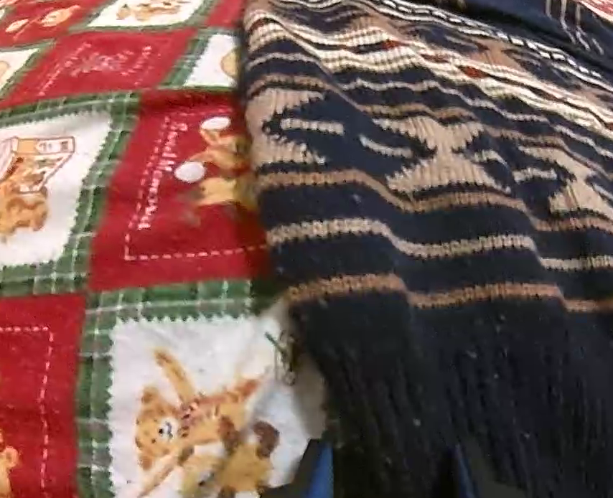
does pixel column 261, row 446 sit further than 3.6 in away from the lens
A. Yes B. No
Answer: A. Yes
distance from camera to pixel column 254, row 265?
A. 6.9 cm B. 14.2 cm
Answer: B. 14.2 cm
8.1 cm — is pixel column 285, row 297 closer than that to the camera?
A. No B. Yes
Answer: A. No
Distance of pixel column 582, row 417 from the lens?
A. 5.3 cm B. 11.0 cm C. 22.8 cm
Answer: B. 11.0 cm
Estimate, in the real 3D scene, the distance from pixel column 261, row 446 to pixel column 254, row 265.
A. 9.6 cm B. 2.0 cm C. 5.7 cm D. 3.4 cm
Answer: C. 5.7 cm
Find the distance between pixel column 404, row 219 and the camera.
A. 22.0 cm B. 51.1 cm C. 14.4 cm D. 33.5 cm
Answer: C. 14.4 cm
